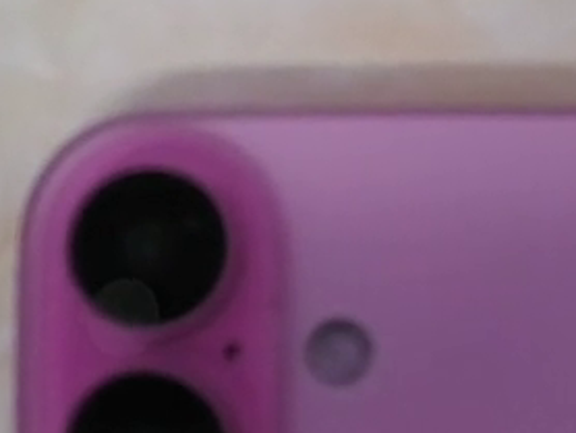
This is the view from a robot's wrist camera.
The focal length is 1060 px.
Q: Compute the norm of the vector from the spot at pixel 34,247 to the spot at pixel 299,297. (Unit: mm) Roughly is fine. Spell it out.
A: Twenty-four millimetres
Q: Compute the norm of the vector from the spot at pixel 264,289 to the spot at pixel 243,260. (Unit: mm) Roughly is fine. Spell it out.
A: Three millimetres
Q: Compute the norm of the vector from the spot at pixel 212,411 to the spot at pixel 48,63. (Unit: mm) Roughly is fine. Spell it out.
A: Forty-one millimetres
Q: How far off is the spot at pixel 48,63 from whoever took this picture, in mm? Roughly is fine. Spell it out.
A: One hundred six millimetres
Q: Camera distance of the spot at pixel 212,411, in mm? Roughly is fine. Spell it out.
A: Eighty-seven millimetres
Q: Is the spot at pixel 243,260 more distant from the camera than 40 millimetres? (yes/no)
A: Yes
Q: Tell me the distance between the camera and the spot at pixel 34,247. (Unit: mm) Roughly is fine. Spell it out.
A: Ninety-four millimetres
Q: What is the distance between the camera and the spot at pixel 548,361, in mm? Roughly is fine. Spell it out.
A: Eighty-six millimetres
